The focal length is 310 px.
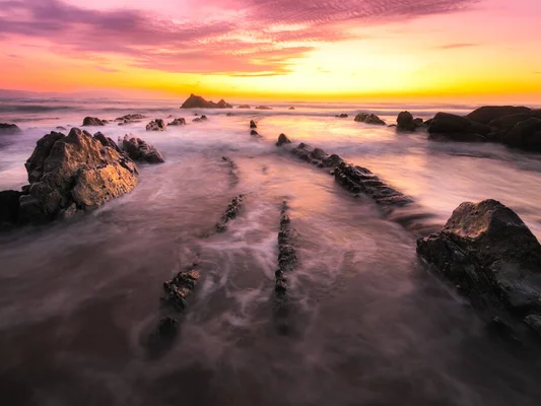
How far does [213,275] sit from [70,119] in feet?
141

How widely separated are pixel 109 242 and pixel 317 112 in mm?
67244

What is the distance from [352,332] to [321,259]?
175 cm

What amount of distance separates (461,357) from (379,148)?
59.1ft

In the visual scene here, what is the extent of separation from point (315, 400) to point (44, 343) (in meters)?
3.14

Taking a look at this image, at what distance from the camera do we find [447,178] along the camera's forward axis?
41.0ft

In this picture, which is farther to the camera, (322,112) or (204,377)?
(322,112)

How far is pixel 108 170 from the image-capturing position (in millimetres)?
8623

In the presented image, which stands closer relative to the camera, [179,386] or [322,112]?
[179,386]

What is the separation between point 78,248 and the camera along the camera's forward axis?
5.71m

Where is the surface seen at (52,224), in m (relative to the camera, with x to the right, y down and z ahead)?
(-4.70, 0.47, 6.52)

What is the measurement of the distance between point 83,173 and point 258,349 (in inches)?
252

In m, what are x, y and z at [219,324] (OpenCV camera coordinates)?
(-0.65, 1.54, 3.91)

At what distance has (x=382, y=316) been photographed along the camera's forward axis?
166 inches

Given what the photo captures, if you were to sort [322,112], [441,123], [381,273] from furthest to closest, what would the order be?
[322,112] → [441,123] → [381,273]

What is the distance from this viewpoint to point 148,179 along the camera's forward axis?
35.9ft

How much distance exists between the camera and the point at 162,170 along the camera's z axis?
12647mm

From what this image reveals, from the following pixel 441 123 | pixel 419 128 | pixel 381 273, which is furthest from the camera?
pixel 419 128

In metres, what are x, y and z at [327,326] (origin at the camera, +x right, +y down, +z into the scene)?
(0.72, 1.57, 3.98)

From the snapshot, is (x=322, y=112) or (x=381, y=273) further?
(x=322, y=112)

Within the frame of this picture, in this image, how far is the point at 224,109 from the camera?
77.3 meters

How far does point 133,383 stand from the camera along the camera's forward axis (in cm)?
312

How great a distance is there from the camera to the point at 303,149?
15921 millimetres
